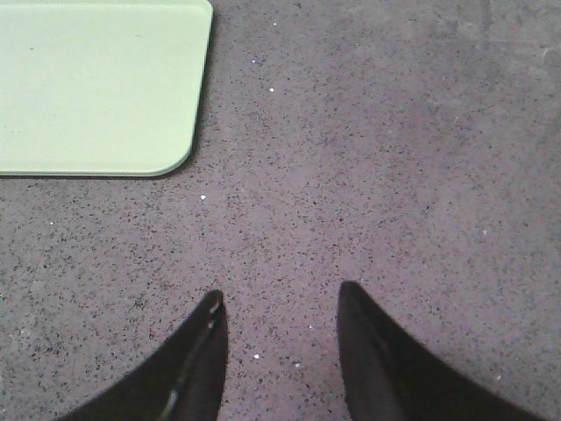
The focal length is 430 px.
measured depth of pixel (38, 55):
0.468 meters
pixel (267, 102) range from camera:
0.430 meters
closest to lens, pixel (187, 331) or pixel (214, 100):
Pixel (187, 331)
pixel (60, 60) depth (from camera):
0.464 meters
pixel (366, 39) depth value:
0.484 meters
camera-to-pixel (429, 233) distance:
0.345 meters
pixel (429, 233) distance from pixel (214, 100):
0.240 meters
